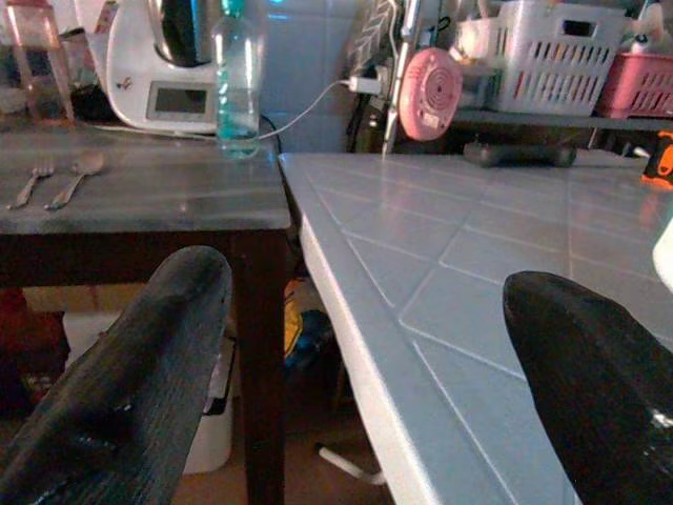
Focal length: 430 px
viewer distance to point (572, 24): 75 cm
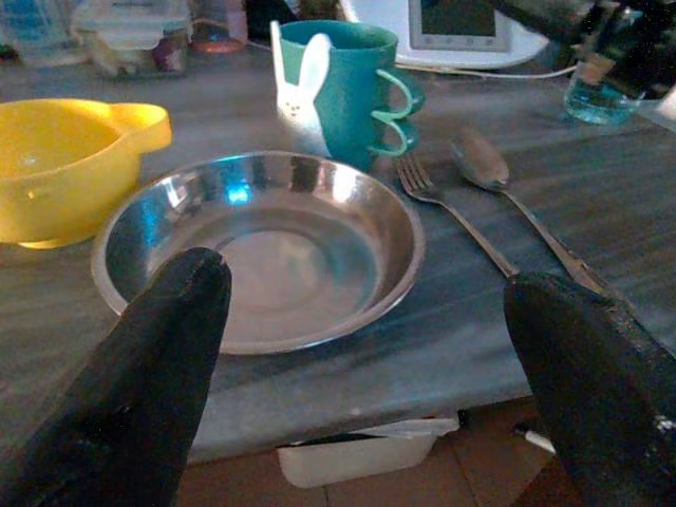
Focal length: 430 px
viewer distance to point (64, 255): 23 cm
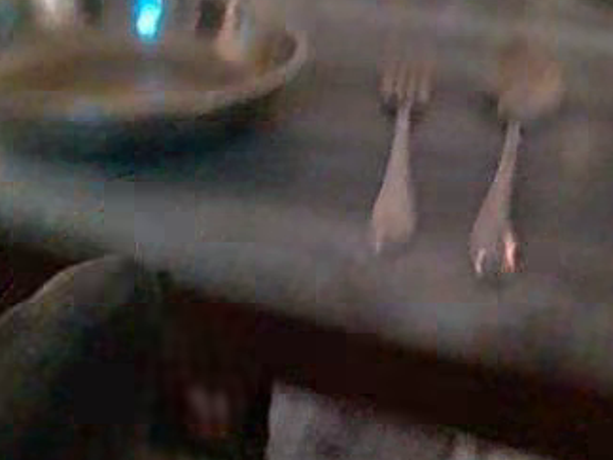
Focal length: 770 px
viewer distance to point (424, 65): 41 cm
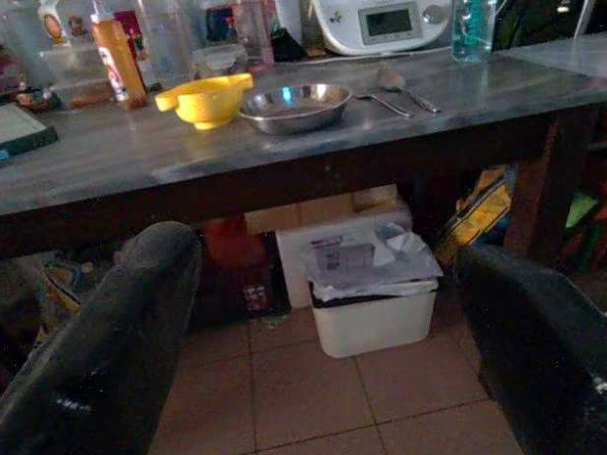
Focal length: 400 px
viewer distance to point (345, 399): 96 cm
